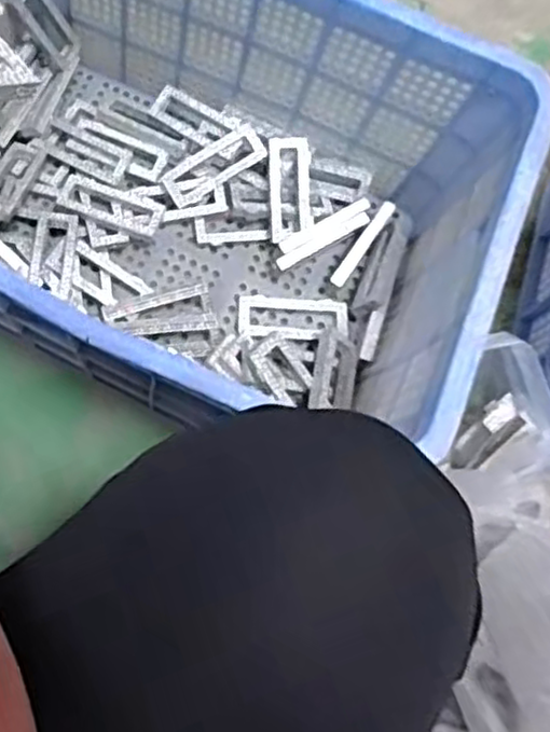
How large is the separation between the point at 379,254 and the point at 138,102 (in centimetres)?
32.2

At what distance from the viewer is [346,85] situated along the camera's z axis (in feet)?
2.217

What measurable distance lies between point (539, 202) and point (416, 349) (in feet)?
1.127

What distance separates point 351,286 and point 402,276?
0.184 feet

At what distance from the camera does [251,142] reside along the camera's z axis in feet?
2.487

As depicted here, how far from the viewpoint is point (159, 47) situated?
0.727 metres

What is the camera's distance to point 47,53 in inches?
28.46

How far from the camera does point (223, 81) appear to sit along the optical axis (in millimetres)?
739

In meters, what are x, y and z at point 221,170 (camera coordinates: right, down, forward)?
(-0.059, -0.219, 0.775)

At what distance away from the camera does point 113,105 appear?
30.80 inches

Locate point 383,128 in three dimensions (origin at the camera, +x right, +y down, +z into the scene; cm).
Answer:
(10.6, -24.1, 71.6)

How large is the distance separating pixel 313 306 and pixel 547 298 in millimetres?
224

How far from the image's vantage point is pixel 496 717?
2.214 ft

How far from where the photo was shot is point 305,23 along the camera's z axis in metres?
0.619

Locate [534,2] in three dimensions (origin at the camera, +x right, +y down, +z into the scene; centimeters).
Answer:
(33.6, -48.2, 94.0)

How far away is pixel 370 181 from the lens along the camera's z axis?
794mm
